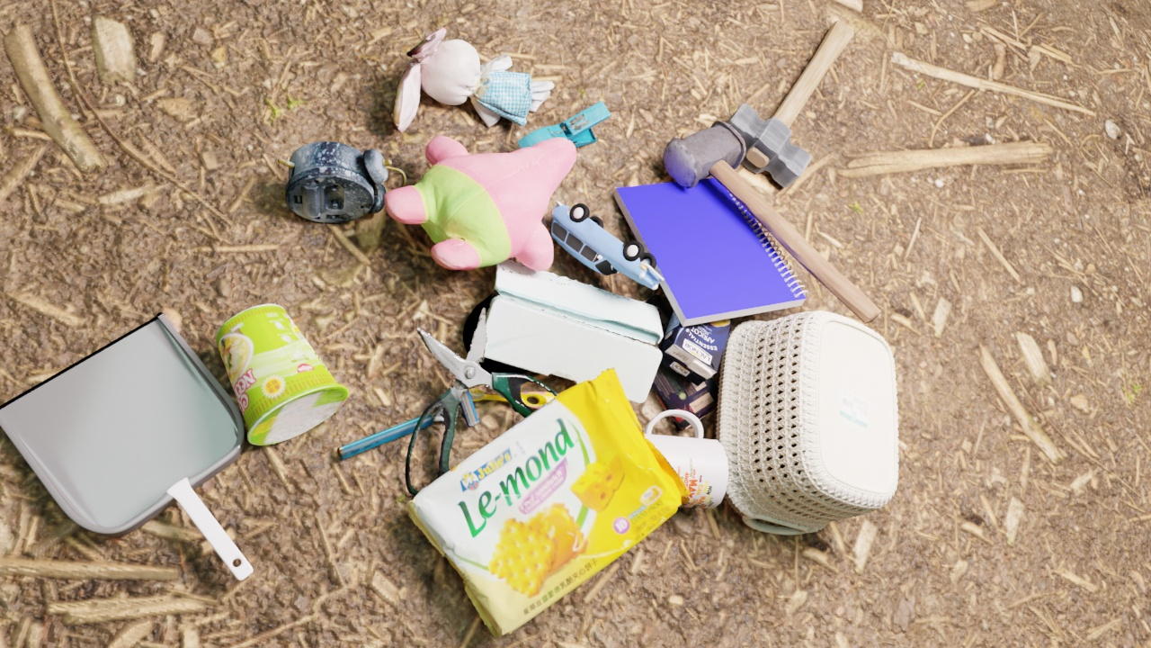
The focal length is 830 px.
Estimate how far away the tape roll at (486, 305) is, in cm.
90.7
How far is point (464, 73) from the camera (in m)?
0.915
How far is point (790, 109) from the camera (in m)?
1.136
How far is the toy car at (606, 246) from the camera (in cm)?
93.5
